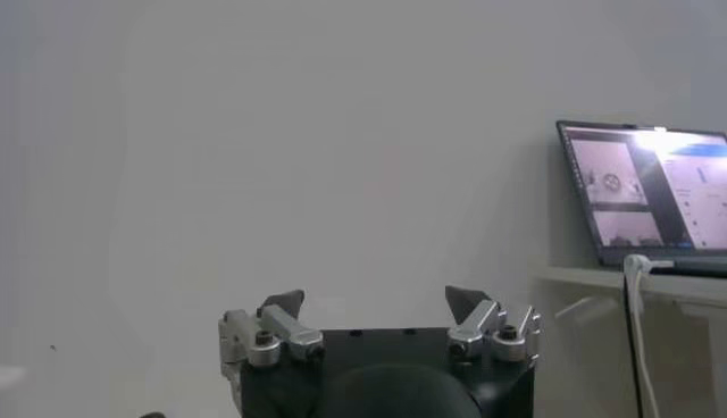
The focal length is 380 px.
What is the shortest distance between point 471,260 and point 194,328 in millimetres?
465

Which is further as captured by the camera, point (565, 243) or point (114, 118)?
point (565, 243)

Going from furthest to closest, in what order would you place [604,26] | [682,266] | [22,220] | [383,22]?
[604,26] → [383,22] → [22,220] → [682,266]

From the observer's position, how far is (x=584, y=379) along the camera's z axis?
68.4 centimetres

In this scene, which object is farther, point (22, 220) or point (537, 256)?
point (537, 256)

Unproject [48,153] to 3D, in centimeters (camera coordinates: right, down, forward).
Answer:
(-44.1, -8.6, 51.4)

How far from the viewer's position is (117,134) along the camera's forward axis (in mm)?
537

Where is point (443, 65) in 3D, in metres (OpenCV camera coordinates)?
(0.144, -0.278, 0.690)

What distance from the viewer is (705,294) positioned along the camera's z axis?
0.386 metres

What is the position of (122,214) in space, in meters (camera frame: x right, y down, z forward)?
(-0.349, -0.002, 0.532)

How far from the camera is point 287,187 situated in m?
0.596

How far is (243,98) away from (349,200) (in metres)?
0.232

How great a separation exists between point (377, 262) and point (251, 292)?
205mm

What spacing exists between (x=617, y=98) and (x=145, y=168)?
913 mm

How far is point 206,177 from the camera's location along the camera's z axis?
0.565 meters

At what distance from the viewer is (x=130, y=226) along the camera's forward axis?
1.750 feet

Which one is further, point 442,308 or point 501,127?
point 501,127

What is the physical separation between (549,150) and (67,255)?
32.51 inches

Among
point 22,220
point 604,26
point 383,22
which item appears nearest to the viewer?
point 22,220

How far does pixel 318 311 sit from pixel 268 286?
8.8 centimetres

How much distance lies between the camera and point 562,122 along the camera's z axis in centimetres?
68.0

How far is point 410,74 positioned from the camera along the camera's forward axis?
670 mm

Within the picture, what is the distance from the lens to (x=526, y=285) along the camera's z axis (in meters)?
0.690
